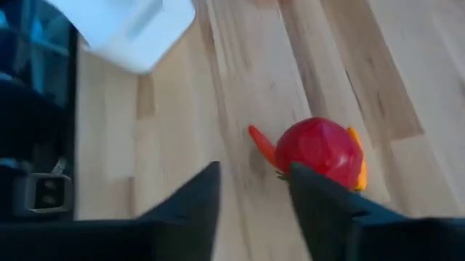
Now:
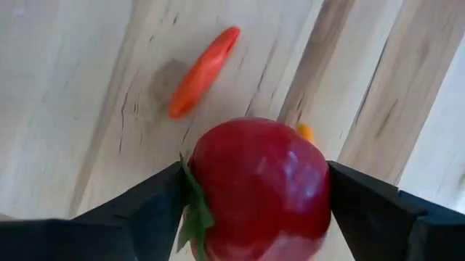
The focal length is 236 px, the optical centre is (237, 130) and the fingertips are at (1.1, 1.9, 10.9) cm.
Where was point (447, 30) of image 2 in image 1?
[373, 43]
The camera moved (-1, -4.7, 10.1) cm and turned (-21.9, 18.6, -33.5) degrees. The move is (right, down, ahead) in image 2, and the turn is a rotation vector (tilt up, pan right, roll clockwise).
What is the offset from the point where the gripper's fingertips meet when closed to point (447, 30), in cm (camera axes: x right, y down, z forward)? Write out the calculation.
Match in image 1: (373, 43)
Lens distortion: small
Corrected for the turn = (373, 43) rotated by (21.9, -18.6, 33.5) degrees = (349, 26)
Shift in x = 349 − 447 = -98 px
Pixels from centre = 349 − 237 = 112 px
Depth = (focal length × move right − pixels from centre × move ahead) / shift = (236 × (-1) − 112 × 10.1) / (-98) = (-236 − 1131.2) / (-98) = -1367.2 / (-98) = 14.0 cm
Right of the camera ≈ 12.6 cm
Down from the camera ≈ -6.0 cm
Offset = (right, down, depth) − fingertips = (12.6, -6.0, 14.0) − (1.1, 1.9, 10.9) = (11.5, -7.9, 3.1) cm
Would the fingertips close on that exact spot? no
